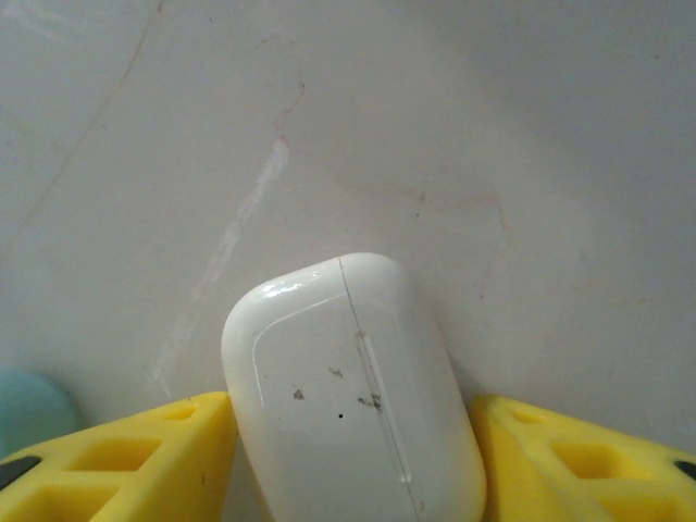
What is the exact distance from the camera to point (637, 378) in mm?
94

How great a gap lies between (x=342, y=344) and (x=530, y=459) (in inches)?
1.46

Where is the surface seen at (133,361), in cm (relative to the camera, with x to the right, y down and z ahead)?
(-5.2, 2.5, 10.4)

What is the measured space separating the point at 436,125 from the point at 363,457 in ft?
0.263

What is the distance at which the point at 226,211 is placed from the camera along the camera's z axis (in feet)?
0.360

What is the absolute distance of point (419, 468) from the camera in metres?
0.079

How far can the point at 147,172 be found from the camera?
0.114 m

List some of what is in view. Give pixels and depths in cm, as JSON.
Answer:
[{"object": "white charging case", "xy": [348, 412], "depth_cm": 8.1}, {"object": "cyan case", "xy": [27, 408], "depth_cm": 9.2}]

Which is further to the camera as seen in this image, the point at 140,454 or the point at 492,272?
the point at 492,272

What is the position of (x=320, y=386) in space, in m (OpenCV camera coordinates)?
(-0.005, 0.025, 0.082)

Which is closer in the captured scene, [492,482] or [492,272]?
[492,482]

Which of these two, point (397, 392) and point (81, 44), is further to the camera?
point (81, 44)

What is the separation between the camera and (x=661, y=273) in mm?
97

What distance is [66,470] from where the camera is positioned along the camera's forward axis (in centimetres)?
6.0

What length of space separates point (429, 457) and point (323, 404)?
22mm

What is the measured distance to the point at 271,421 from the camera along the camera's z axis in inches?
3.20

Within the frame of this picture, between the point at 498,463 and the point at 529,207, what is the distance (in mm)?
59

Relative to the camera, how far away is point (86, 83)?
0.399 feet
